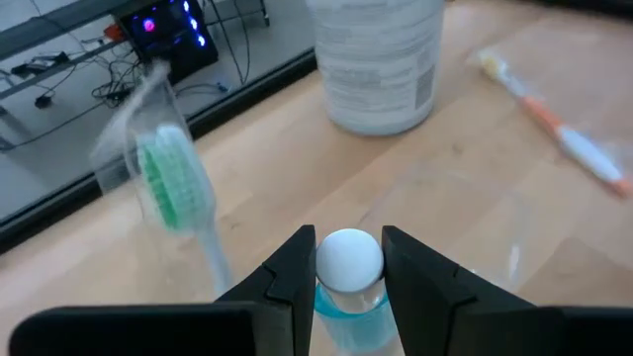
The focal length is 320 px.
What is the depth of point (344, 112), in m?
0.286
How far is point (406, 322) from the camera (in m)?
0.083
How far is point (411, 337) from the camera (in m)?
0.080
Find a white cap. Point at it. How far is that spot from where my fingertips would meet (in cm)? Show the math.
Where the fingertips would meet: pixel (348, 237), depth ≈ 11.0 cm
White cap: pixel (350, 262), depth ≈ 9.7 cm
Forward = object depth - fingertip depth = 9.7 - 11.0 = -1.3 cm
Right of the fingertips ≈ -0.1 cm
Down from the fingertips ≈ 0.6 cm
Straight-line distance = √(forward² + right² + down²) = √((-1.3)² + (-0.1)² + 0.6²) = 1.4 cm
